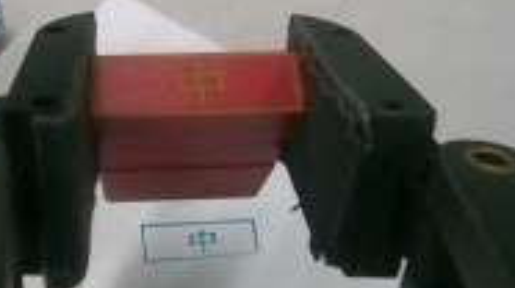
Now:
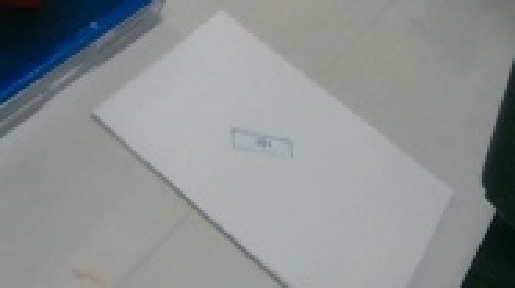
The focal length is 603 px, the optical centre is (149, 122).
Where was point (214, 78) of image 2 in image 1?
hidden
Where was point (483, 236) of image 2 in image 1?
out of view
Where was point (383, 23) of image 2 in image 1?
out of view
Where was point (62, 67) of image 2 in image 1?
out of view
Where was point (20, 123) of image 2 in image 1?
out of view
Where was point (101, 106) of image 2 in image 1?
out of view
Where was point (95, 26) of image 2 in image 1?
out of view
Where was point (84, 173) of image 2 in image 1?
out of view
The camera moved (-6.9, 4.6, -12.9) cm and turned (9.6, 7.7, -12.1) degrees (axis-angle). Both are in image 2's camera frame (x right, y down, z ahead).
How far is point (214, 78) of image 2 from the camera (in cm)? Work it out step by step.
In image 1: hidden, so can't triangulate
Depth by eye ≈ 29.4 cm
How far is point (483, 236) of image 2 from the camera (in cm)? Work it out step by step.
In image 1: out of view, so can't triangulate
Depth by eye ≈ 28.6 cm
